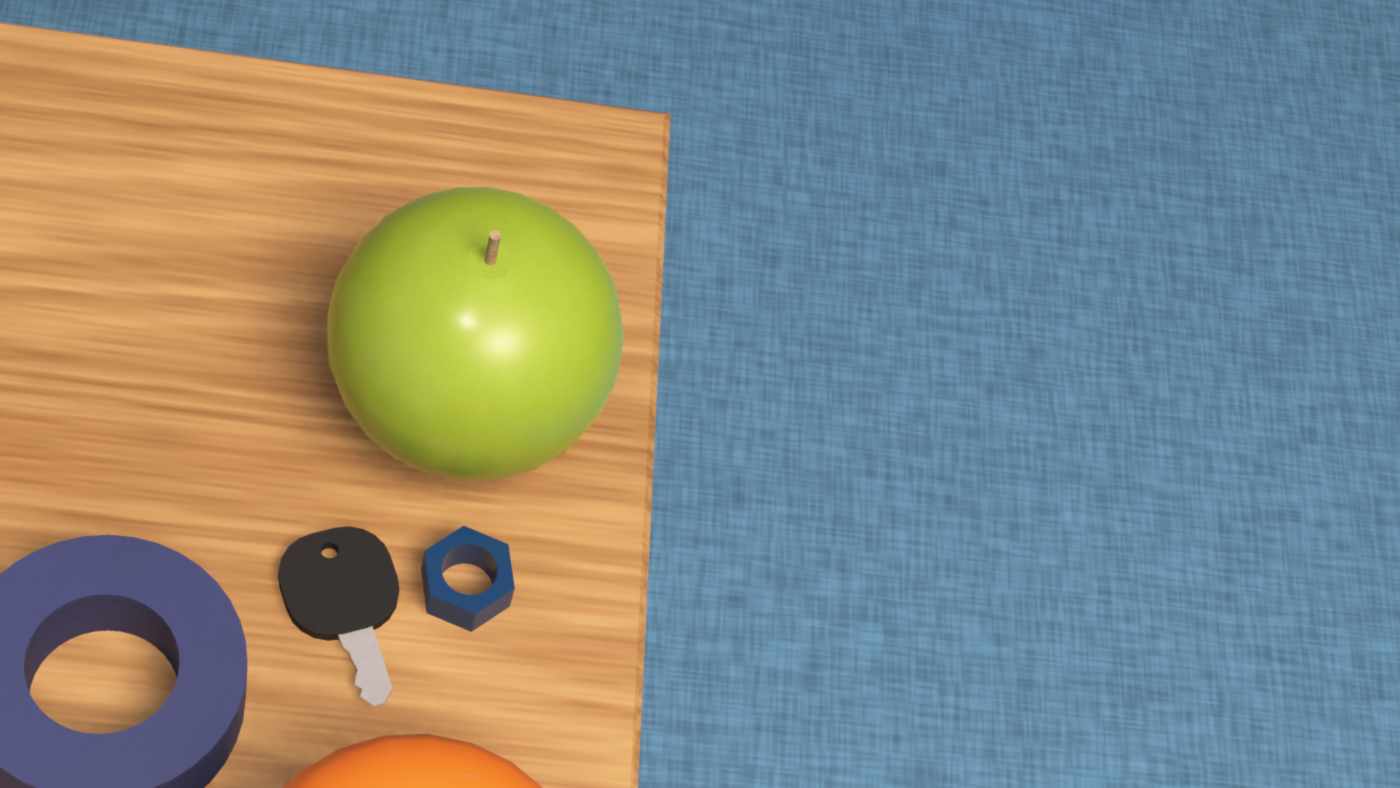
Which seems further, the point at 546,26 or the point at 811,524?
the point at 546,26

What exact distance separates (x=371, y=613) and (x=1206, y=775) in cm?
110.6

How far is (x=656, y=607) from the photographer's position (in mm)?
1554

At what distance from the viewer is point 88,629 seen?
1.768 feet

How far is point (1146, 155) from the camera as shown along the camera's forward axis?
5.938 ft

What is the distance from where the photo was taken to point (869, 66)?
1.80 metres

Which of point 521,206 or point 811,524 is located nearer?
point 521,206

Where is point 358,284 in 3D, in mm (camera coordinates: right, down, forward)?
(-75, -24, 539)

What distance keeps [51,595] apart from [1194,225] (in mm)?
1367

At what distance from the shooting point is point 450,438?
537 millimetres

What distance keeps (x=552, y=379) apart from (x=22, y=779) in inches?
5.46

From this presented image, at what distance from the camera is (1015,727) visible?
155.7 cm

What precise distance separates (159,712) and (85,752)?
0.68 inches

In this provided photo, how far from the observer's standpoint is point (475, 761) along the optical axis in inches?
18.89

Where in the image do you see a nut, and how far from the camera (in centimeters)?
(475,554), 56.1 centimeters

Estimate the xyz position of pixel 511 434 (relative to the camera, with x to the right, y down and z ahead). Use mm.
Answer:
(-41, 9, 537)

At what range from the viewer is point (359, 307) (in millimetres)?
537

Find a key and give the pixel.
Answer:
[344, 599]

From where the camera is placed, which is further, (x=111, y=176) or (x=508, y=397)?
(x=111, y=176)
